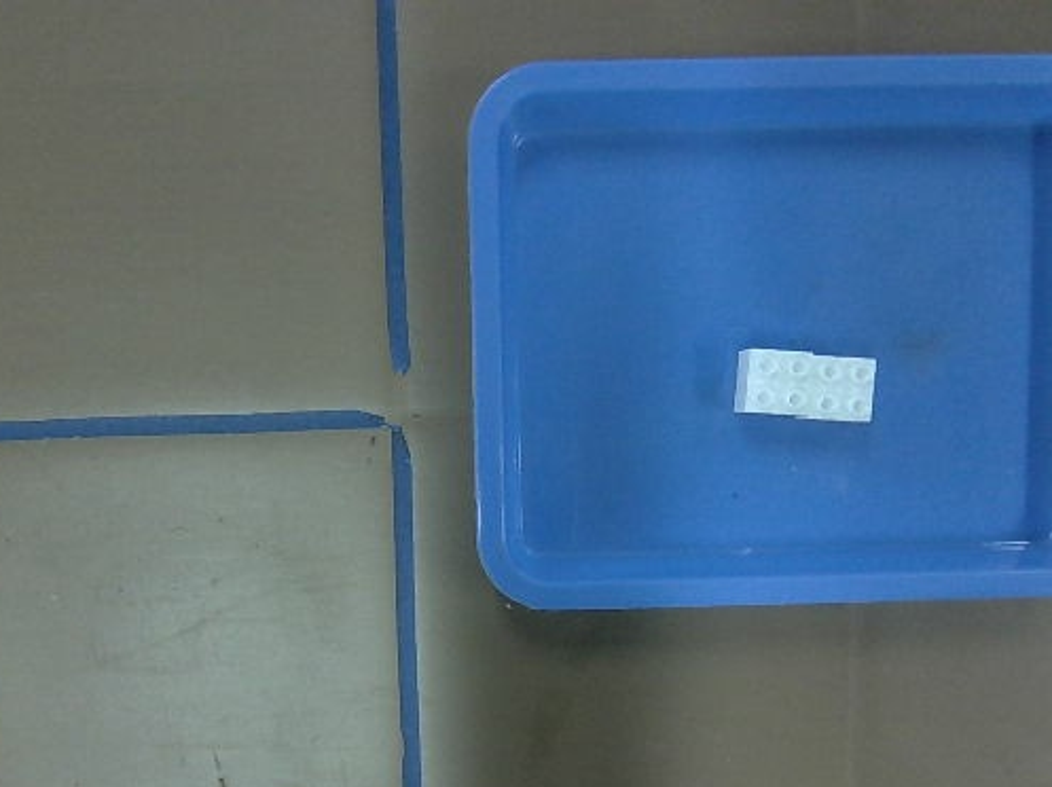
Judging from the image, the white block is about 6.8 centimeters long.
